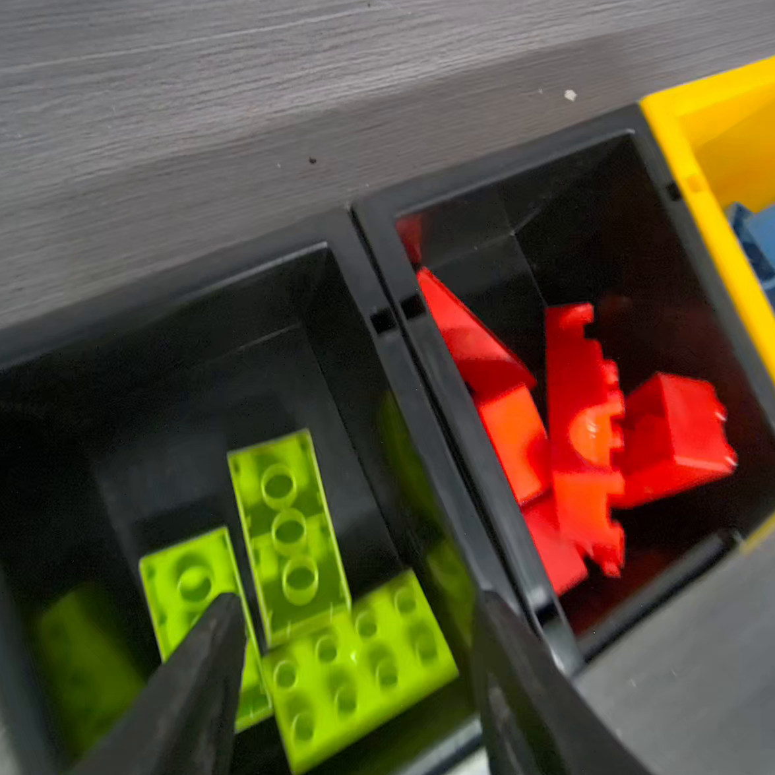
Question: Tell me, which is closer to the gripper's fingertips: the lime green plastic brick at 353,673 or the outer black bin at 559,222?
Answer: The lime green plastic brick.

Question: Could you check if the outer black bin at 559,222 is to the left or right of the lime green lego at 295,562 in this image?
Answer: Right.

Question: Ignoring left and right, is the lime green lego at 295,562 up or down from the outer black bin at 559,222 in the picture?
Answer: Down.

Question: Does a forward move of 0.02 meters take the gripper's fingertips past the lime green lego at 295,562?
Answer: No.

